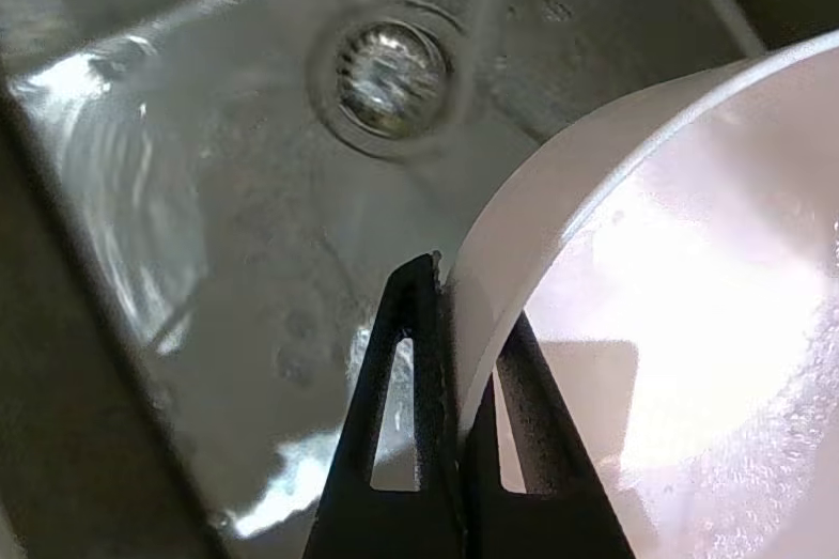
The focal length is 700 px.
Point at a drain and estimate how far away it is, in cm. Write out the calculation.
Position in the image: (382, 70)
Endpoints: (310, 69), (452, 86)
Span in pixels = sqrt((452 - 310)**2 + (86 - 69)**2) = 143 px
Physical span ~ 9.6 cm
Depth = focal length * physical span / span in pixels = 700 * 9.6 / 143 = 47.0 cm
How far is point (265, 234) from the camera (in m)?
0.45
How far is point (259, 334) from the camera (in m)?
0.44
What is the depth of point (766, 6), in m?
0.45
